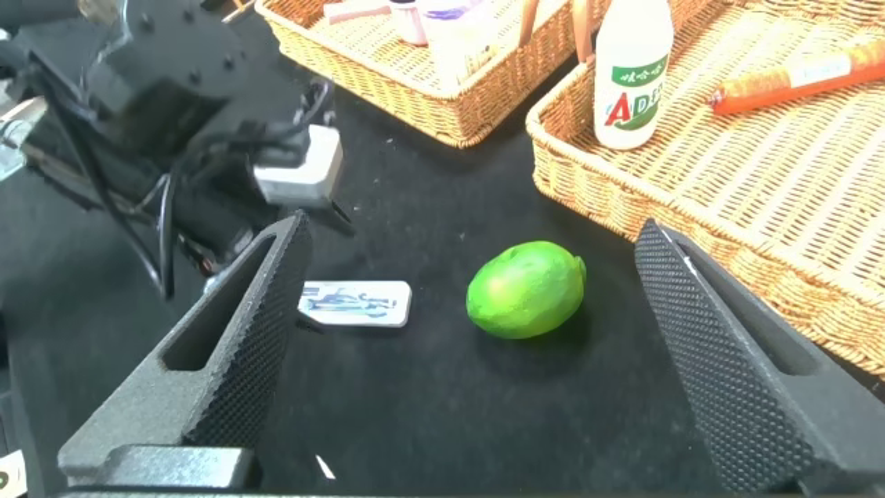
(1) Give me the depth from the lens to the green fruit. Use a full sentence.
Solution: The distance from the camera to the green fruit is 289 mm.
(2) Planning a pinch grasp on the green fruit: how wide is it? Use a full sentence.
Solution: The span of the green fruit from edge to edge is 82 mm.
